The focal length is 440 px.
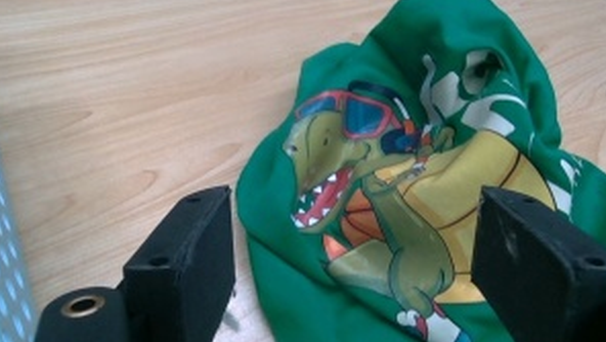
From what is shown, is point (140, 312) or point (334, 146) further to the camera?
point (334, 146)

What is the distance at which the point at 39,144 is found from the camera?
0.245 m

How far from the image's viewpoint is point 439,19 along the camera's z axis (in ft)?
0.748

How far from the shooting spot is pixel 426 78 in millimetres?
244

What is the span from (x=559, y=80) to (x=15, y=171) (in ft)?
1.242

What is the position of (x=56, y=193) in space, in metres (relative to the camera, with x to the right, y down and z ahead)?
(-0.124, 0.012, 0.224)

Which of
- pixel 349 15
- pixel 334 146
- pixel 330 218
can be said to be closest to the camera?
pixel 330 218

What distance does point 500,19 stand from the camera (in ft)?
0.746

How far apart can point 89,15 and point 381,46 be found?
0.725 feet

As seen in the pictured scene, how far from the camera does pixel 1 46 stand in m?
0.299

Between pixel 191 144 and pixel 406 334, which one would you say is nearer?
pixel 406 334

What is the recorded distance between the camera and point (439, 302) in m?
0.175

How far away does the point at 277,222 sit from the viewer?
194 millimetres

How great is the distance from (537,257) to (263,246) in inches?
5.45

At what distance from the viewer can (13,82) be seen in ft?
0.906

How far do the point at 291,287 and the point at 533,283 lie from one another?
0.415 feet

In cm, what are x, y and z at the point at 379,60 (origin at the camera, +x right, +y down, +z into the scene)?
(4.6, -6.6, 26.9)

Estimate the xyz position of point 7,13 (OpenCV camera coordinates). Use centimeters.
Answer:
(-21.2, -11.3, 32.5)

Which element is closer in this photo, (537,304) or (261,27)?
(537,304)

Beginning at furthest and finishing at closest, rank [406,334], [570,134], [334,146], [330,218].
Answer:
[570,134] → [334,146] → [330,218] → [406,334]

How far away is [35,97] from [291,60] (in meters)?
0.167

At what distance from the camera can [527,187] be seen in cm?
15.6

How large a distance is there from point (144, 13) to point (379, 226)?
26.5cm
